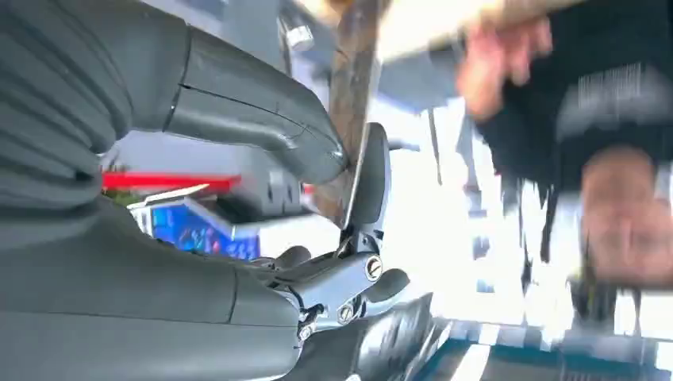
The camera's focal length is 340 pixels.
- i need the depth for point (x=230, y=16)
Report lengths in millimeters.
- Point (x=230, y=16) sits about 1259 millimeters away.
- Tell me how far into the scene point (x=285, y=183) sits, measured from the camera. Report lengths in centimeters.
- About 128.6 centimeters from the camera.
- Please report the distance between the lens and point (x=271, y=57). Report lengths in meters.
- Roughly 1.367 meters from the viewpoint.
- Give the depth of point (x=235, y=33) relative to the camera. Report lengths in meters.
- Maybe 1.249 meters.
